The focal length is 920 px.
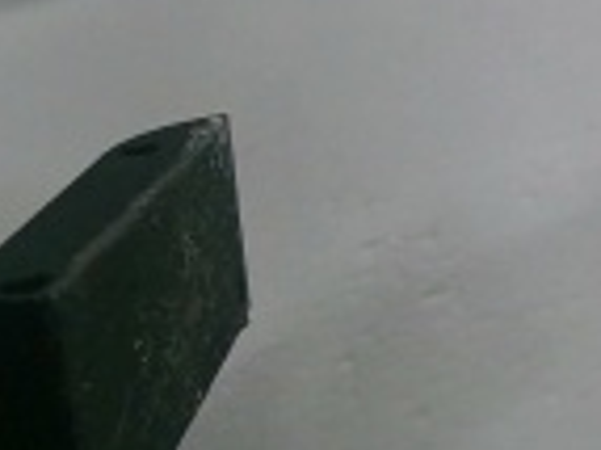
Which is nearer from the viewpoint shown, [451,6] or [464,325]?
[464,325]

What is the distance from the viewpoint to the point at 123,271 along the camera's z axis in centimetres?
8.5

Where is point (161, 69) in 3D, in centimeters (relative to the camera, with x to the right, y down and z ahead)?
(-2.1, -2.5, 15.5)

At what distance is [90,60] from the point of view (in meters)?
0.156

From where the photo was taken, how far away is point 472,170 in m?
0.144

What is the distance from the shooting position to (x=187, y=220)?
0.316 feet

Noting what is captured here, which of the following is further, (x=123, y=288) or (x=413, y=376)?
(x=413, y=376)

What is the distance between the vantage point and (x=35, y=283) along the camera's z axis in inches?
3.09

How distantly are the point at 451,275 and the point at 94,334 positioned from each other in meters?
0.069

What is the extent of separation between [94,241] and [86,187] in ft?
0.039

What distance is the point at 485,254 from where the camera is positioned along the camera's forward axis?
138 mm

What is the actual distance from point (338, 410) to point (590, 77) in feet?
0.230

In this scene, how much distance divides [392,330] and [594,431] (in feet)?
0.107

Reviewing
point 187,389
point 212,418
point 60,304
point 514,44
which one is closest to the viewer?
point 60,304

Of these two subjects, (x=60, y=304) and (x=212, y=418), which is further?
(x=212, y=418)

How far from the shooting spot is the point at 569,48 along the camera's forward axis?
0.502ft

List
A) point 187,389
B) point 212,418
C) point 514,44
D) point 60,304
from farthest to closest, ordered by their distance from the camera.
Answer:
point 514,44 > point 212,418 > point 187,389 > point 60,304

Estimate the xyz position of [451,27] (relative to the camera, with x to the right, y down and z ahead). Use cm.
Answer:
(2.6, -3.4, 15.6)

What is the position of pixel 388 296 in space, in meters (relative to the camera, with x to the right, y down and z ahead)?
(0.013, 0.011, 0.137)

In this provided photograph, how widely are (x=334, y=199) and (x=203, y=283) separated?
0.155ft

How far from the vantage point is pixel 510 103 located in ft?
0.489

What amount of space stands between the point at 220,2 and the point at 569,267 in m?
0.073

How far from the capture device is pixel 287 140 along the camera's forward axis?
0.148 meters
